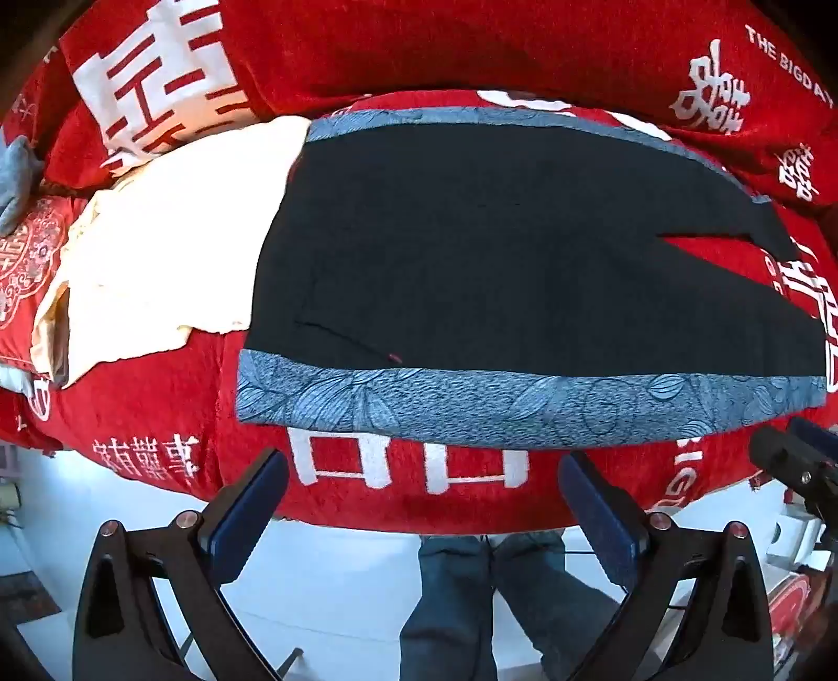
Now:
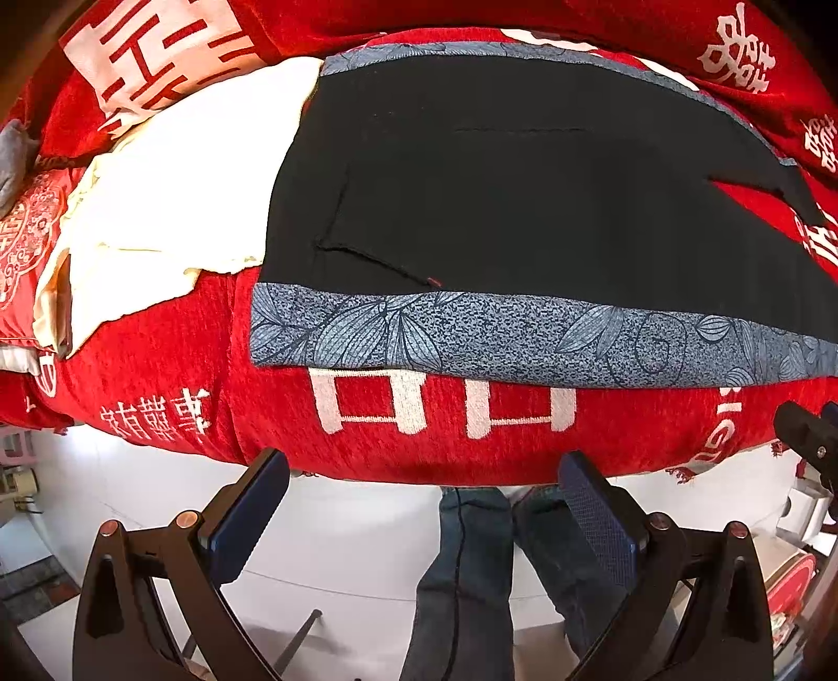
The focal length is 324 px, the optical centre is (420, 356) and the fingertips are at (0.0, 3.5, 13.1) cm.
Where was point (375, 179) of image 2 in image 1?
[347, 263]
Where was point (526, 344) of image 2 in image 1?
[476, 414]
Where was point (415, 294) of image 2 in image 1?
[378, 370]
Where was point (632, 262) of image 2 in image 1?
[579, 336]
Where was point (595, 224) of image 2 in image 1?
[544, 305]
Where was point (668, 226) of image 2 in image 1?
[617, 299]
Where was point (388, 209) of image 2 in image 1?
[358, 293]
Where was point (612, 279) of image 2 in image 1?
[556, 352]
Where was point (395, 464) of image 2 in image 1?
[364, 513]
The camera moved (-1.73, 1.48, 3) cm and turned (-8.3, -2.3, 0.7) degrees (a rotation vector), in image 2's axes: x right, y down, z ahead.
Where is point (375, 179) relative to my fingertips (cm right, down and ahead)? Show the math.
In image 1: (347, 263)
Lens distortion: too large to triangulate
Depth by eye ~ 21.1 cm
Right of the camera ~ -3.3 cm
Down from the camera ~ -13.0 cm
Offset = (right, down, depth) - fingertips = (-3.3, -13.0, 21.1) - (0.0, 3.5, 13.1) = (-3.3, -16.5, 8.0) cm
Would closing now pinch that exact spot? no
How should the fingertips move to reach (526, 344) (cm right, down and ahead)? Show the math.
In image 1: (476, 414)
Lens distortion: too large to triangulate
Depth by eye ~ 19.2 cm
Right of the camera ~ 6.5 cm
Down from the camera ~ -0.7 cm
Offset = (right, down, depth) - fingertips = (6.5, -0.7, 19.2) - (0.0, 3.5, 13.1) = (6.5, -4.2, 6.1) cm
Would closing now pinch that exact spot? no
